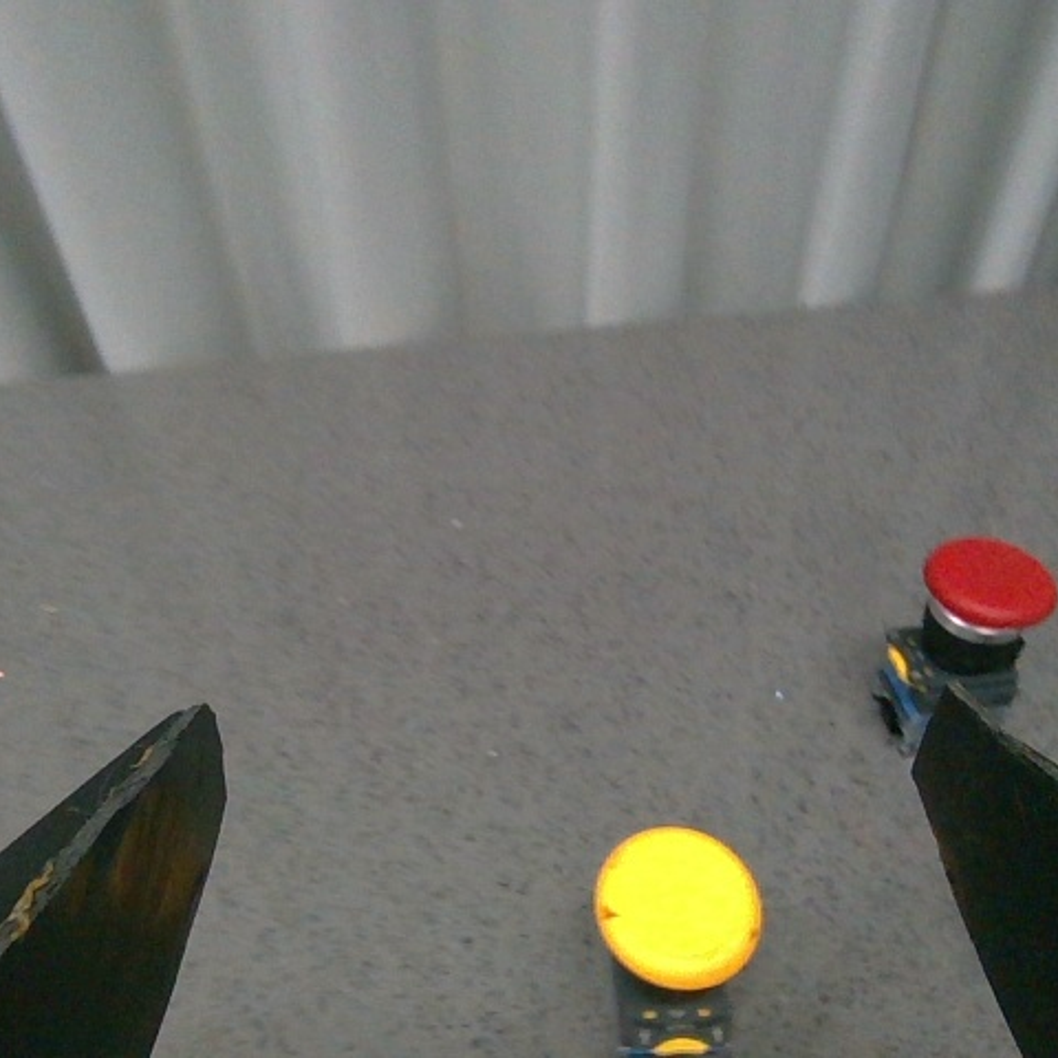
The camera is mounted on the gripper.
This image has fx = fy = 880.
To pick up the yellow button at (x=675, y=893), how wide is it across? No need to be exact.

Approximately 0.04 meters.

